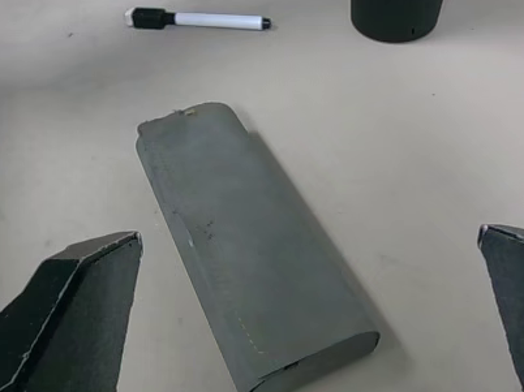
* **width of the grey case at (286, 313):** 57 mm
